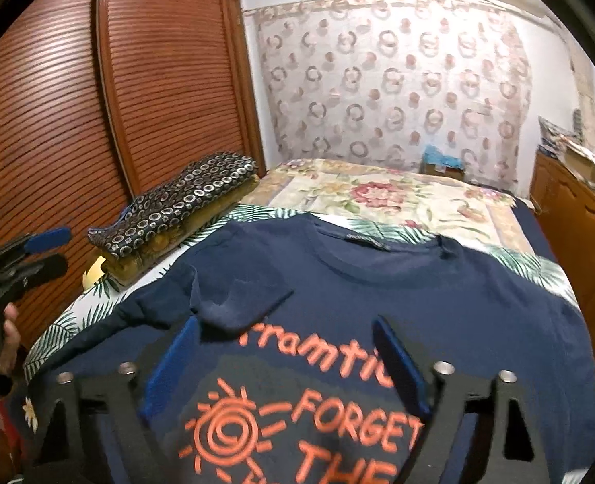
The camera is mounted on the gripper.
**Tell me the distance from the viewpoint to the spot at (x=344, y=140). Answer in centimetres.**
190.1 cm

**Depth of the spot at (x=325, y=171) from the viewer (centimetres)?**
128.1 cm

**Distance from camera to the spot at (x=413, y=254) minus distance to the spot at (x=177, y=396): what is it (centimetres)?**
12.4 cm

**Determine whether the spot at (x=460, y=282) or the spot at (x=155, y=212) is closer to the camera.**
The spot at (x=460, y=282)

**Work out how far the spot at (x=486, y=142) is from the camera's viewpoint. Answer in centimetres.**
135.6 cm

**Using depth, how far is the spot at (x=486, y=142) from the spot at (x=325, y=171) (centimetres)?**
130.6 cm

